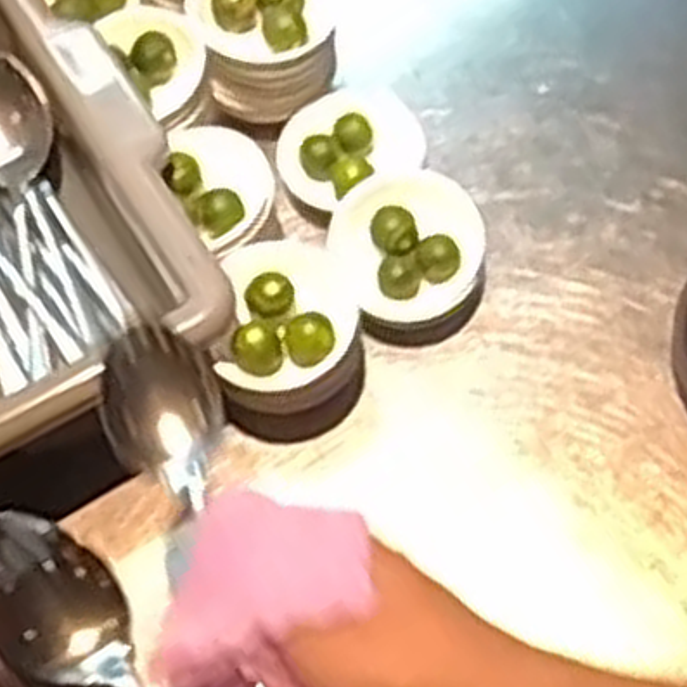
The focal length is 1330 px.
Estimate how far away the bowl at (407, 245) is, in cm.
67.8
